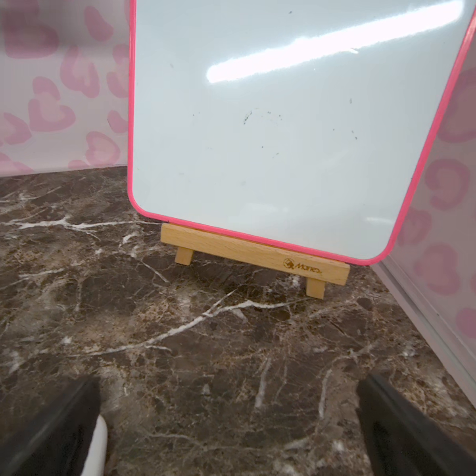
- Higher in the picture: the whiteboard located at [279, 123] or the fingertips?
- In the picture, the whiteboard located at [279, 123] appears higher than the fingertips.
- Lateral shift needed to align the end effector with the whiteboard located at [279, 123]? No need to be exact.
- About 2 inches right, I think.
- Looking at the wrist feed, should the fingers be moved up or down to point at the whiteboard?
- Should be up.
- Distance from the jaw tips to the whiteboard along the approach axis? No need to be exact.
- About 8 inches, forward only.
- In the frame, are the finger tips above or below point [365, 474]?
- In the frame, the finger tips are above point [365, 474].
